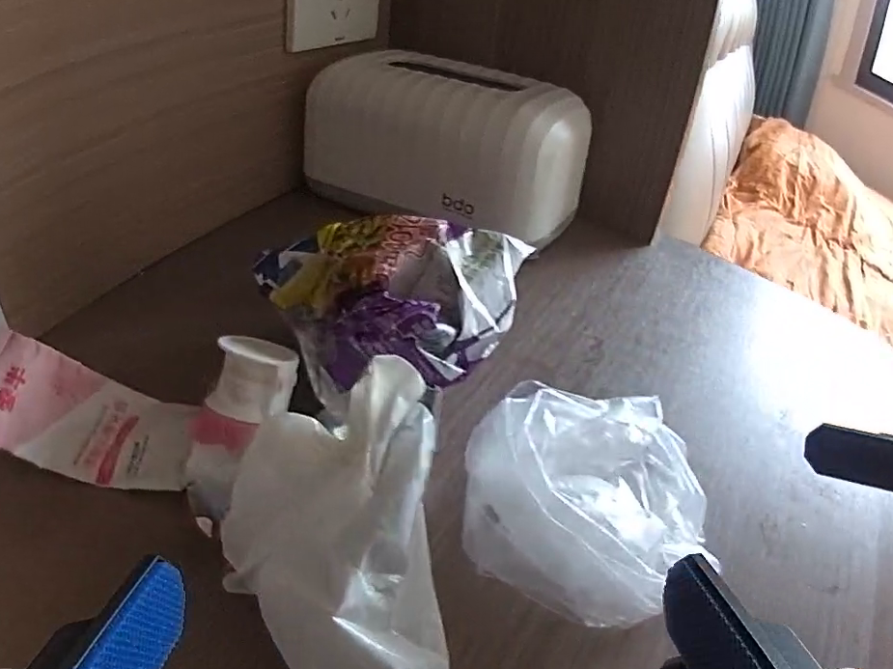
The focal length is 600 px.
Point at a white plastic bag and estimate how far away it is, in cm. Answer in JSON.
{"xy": [348, 578], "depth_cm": 15.0}
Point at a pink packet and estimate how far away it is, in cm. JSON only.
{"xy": [68, 414], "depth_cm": 21.8}
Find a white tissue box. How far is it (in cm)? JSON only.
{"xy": [445, 144], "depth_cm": 30.5}
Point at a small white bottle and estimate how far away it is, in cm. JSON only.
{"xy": [241, 404], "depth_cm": 20.1}
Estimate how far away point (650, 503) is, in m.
0.180
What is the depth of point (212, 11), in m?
0.254
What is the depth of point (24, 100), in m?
0.194
